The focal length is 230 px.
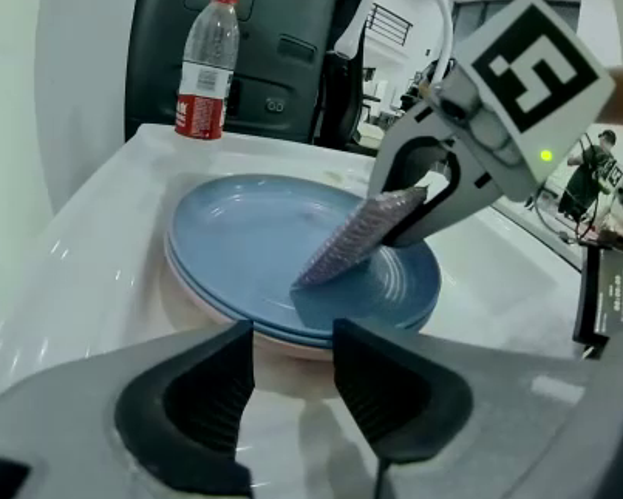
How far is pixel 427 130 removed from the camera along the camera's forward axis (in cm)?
15.5

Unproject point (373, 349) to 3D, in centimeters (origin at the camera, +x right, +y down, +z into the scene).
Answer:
(2.1, 3.5, 7.9)

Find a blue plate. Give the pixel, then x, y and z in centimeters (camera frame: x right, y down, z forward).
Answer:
(258, 223), at (-5.6, -2.7, 24.3)

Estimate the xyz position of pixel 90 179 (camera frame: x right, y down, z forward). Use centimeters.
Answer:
(-20.3, -5.6, 15.5)

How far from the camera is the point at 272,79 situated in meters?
0.499

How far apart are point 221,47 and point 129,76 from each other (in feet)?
1.243

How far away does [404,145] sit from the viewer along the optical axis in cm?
17.3

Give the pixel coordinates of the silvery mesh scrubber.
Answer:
(357, 243)

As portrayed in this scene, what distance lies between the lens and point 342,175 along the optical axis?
40.6 centimetres

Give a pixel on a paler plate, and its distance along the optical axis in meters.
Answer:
[296, 348], 0.118 meters

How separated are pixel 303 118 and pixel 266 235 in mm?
547

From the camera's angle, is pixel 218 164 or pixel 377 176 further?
pixel 218 164

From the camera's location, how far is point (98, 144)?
21.8 centimetres

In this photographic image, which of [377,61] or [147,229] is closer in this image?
[147,229]

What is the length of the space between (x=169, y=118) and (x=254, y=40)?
28.4 centimetres

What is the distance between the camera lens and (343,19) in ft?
1.840

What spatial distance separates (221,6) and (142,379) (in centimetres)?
32.9

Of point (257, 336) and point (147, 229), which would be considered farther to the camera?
point (147, 229)

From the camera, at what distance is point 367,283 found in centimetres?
20.7

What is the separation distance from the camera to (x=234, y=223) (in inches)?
8.92
